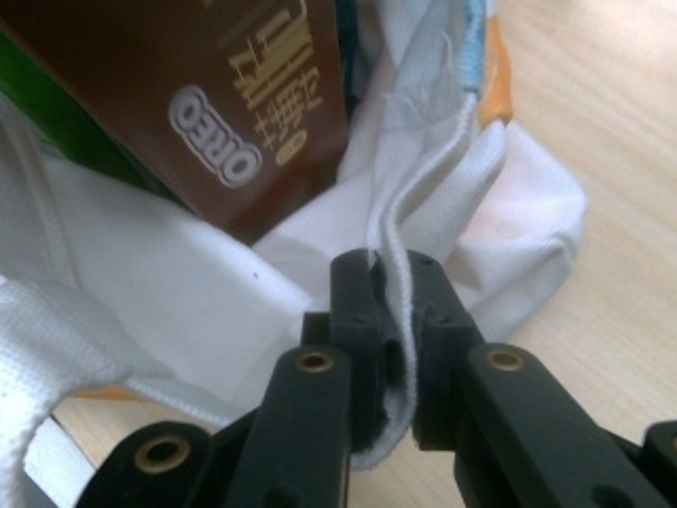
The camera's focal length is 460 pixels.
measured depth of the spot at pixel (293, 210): 16.7 cm.
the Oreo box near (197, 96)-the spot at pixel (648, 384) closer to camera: The Oreo box near (197, 96).
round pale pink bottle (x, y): Round pale pink bottle not visible.
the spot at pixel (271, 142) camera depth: 13.3 cm.
